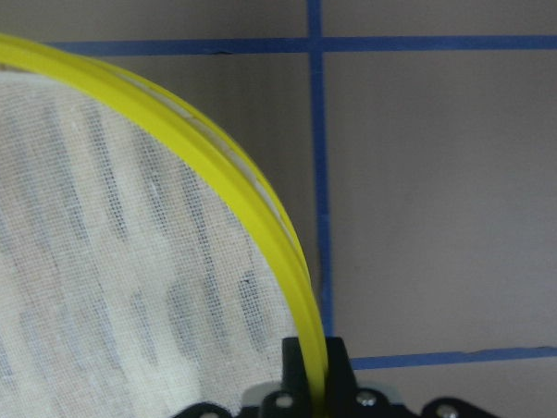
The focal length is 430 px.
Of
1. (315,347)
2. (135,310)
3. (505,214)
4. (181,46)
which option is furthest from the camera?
(505,214)

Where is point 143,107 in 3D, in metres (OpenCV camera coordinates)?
(-0.027, -0.021, 0.087)

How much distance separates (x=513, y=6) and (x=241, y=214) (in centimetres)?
29.8

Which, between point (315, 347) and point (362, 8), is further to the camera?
point (362, 8)

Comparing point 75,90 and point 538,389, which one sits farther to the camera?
point 538,389

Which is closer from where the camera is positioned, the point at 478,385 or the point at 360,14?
the point at 360,14

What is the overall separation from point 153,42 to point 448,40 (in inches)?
8.06

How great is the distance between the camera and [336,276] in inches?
12.38

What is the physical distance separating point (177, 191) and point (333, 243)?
0.182 metres

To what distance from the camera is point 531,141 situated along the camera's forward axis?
1.018ft

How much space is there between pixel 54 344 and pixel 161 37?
210 millimetres

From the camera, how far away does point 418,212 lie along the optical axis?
0.310m

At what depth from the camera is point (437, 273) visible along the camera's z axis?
1.040 feet

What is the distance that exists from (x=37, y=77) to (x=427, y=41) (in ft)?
0.836

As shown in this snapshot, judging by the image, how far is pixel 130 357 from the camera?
0.532ft

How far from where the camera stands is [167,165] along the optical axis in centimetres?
14.6

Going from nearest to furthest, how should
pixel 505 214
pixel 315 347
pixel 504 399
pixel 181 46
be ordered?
1. pixel 315 347
2. pixel 181 46
3. pixel 505 214
4. pixel 504 399

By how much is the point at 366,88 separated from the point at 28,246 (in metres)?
0.233

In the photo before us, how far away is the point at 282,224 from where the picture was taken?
126mm

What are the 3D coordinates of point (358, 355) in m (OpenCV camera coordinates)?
(0.061, 0.111, 0.324)

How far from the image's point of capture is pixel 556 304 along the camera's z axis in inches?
13.02

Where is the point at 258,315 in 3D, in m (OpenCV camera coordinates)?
(-0.007, 0.038, 0.152)

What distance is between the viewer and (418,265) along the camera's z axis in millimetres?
315
